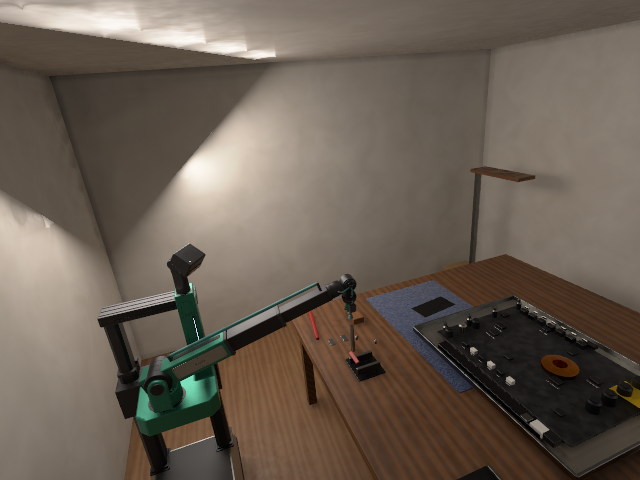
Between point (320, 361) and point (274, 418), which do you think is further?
point (274, 418)

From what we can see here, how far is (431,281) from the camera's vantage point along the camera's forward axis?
266.5 cm

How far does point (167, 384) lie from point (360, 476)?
129.1 cm

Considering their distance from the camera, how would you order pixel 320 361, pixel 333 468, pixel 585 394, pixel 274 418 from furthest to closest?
pixel 274 418 > pixel 333 468 > pixel 320 361 > pixel 585 394

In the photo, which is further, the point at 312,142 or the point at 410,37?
the point at 312,142

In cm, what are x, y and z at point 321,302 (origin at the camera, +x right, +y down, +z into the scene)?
(0.7, 28.5, 167.3)

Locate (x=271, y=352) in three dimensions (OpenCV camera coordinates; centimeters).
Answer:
(-42.9, 99.6, 325.3)

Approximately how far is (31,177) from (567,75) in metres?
3.708

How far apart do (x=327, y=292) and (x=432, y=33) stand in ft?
5.380

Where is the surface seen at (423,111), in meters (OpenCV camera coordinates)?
(0.986, -1.224, 3.501)

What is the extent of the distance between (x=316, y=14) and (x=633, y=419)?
2.007 meters

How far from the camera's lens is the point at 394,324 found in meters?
2.217

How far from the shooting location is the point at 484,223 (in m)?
4.091

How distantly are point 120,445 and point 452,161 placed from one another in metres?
3.675

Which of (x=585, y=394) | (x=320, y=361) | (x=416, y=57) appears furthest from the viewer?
(x=416, y=57)

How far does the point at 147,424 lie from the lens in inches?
61.81

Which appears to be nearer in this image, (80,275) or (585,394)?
(585,394)

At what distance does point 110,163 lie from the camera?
9.001 feet

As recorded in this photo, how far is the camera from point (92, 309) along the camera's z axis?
2.328 metres

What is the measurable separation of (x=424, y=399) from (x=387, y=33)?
1869mm

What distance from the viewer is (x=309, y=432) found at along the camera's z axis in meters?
2.442

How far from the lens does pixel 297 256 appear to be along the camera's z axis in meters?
3.526

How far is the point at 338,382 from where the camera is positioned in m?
1.819
